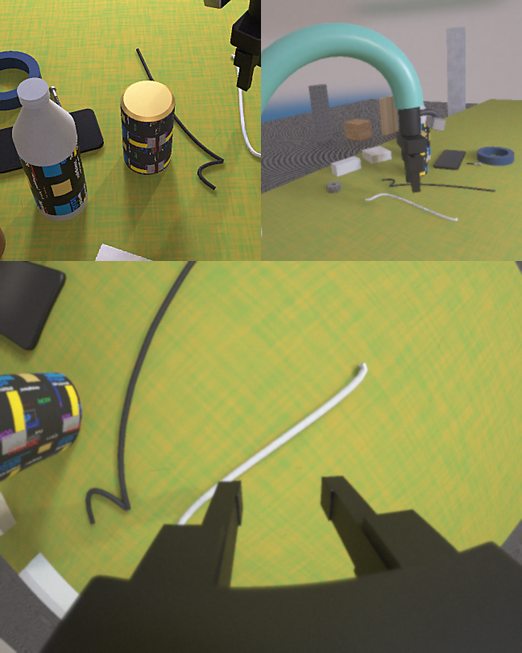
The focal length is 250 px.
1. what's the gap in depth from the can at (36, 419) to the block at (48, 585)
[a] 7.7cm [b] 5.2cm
a
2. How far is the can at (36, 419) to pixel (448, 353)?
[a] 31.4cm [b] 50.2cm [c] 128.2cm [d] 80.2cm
a
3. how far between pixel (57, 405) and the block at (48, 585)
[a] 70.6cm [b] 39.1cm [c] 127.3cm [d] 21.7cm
d
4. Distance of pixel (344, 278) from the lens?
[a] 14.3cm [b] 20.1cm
a
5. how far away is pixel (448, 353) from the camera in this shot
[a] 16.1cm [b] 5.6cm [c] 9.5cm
a
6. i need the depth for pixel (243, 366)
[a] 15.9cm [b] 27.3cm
a
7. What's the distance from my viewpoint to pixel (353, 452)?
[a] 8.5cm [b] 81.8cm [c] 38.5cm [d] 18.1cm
d
